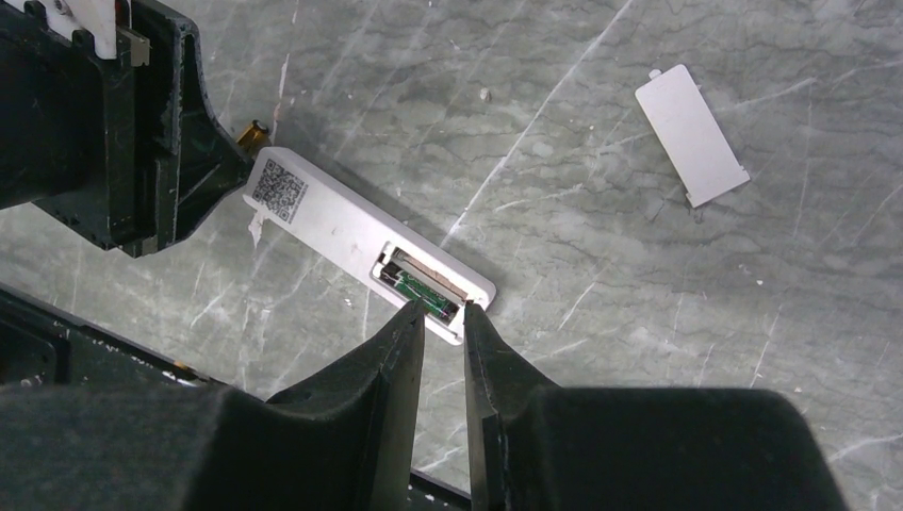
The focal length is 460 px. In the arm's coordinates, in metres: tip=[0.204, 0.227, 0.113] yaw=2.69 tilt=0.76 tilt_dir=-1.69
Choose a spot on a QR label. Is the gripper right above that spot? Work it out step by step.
QR label: pixel (280, 188)
Spot straight below the gripper: (506, 258)
Error right in the image ≈ -0.119 m
Error up in the image ≈ 0.035 m
Image right, in the arm's axes = (cos(yaw), sin(yaw)) = (cos(2.69), sin(2.69)) = (-0.900, 0.436)
Image up, in the arm's axes = (-sin(yaw), cos(yaw)) = (-0.436, -0.900)
Move = error right * image right + error up * image up = -0.119 * (-0.900, 0.436) + 0.035 * (-0.436, -0.900) = (0.092, -0.083) m
Target = tip + move = (0.204, 0.227) + (0.092, -0.083) = (0.296, 0.144) m
Distance to move = sqrt(0.092^2 + (-0.083)^2) = 0.124 m
Lined up (within 0.02 m)? 0.124 >= 0.02, so no
